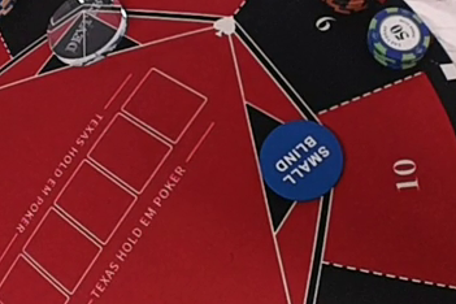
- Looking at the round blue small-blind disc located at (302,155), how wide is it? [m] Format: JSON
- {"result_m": 0.048}
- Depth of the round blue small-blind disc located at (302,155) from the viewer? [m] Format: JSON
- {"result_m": 0.258}
